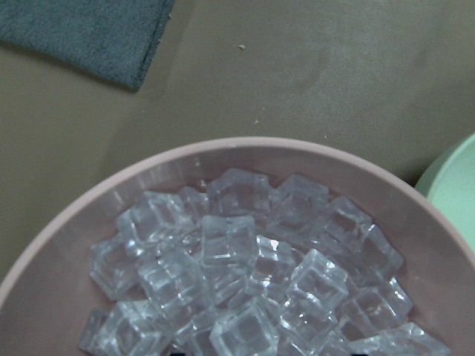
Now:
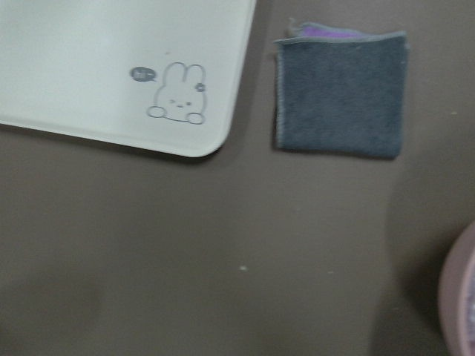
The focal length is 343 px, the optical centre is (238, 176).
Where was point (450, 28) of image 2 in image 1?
out of view
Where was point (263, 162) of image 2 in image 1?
out of view
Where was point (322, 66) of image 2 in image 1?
out of view
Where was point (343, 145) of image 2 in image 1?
[52, 47]
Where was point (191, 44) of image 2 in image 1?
out of view
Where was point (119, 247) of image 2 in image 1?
out of view
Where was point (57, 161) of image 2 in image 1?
out of view
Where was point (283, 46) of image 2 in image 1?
out of view
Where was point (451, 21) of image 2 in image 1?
out of view
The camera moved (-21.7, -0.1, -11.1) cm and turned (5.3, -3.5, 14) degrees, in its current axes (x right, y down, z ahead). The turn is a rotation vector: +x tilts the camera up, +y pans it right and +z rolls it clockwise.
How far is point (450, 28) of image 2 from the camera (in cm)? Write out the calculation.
Match in image 1: out of view, so can't triangulate
Depth by eye ≈ 35.2 cm
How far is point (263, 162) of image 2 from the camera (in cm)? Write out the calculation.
Match in image 1: out of view, so can't triangulate
Depth by eye ≈ 34.7 cm
